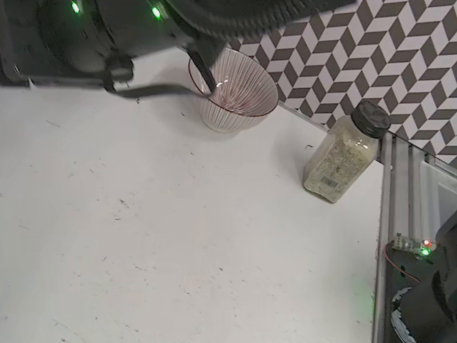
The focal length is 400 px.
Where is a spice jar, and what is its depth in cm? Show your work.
Pixel: (349, 150)
Edges: (325, 136), (368, 165)
Size in pixels = √((368 - 325)² + (165 - 136)²) = 52 px
Real size ≈ 5.7 cm
Distance from the camera = focal length × real size / size in pixels = 400 × 5.7 / 52 = 43.8 cm
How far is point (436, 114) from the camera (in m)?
0.609
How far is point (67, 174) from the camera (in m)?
0.399
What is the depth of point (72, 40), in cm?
24.7
